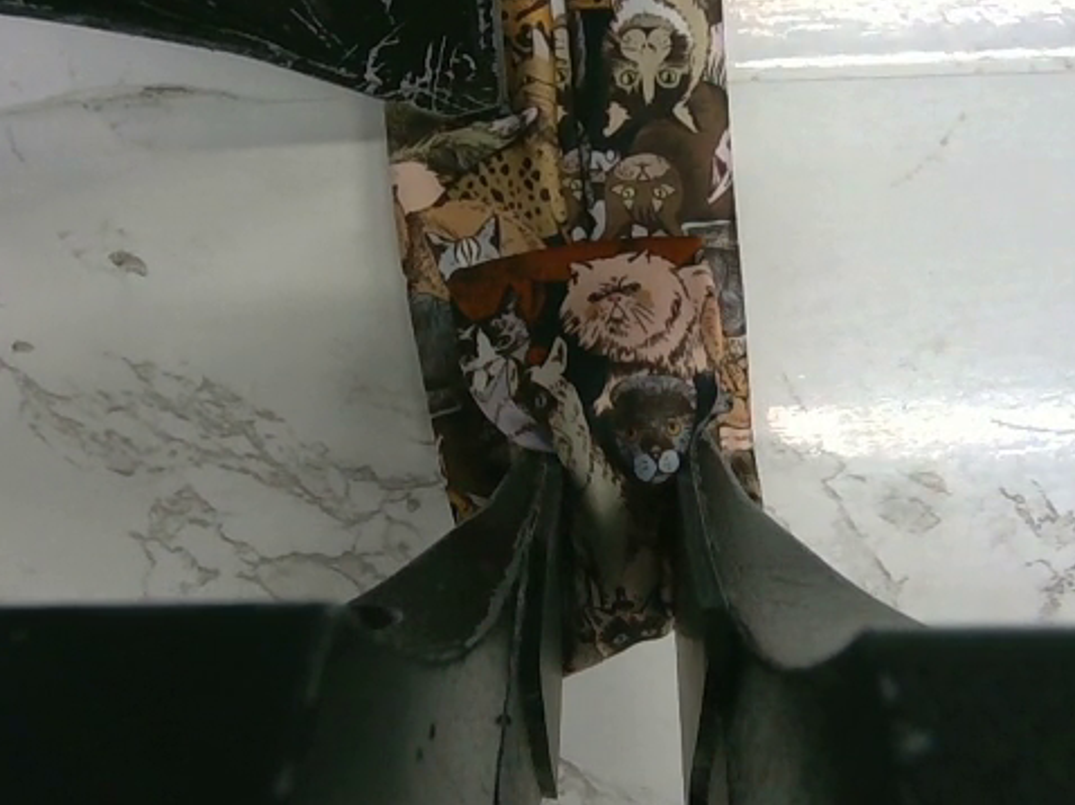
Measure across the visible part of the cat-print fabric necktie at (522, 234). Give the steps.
Actual size ≈ 6.0 cm
Edges: (401, 244), (735, 219)
Apparent size = √((735 − 401)² + (244 − 219)²) = 335 px
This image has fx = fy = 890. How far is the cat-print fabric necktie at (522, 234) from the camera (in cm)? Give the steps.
Depth = focal length × actual size / apparent size = 890 × 6.0 / 335 = 15.9 cm
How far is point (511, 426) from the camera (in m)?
0.131
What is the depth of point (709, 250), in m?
0.156
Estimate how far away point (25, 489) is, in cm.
17.4
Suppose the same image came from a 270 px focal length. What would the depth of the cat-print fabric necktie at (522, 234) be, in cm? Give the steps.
Depth = focal length × actual size / apparent size = 270 × 6.0 / 335 = 4.8 cm
